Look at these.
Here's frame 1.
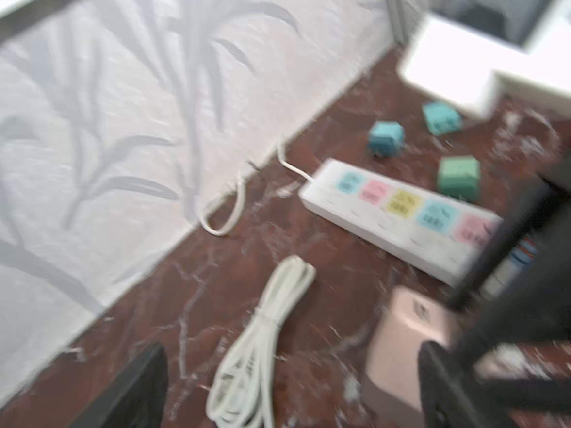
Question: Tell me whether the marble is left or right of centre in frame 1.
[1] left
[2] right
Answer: [1] left

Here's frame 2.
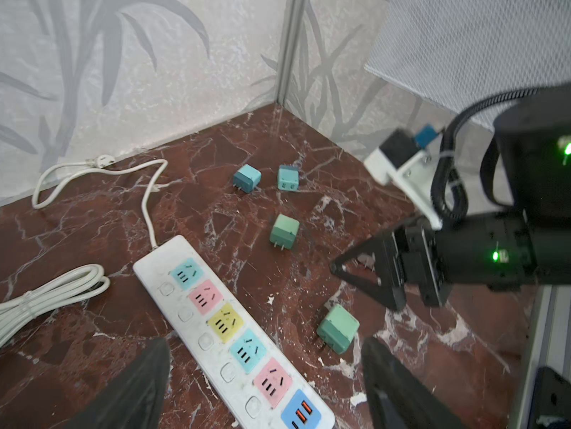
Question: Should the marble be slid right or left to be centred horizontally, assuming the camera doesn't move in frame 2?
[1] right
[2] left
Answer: [2] left

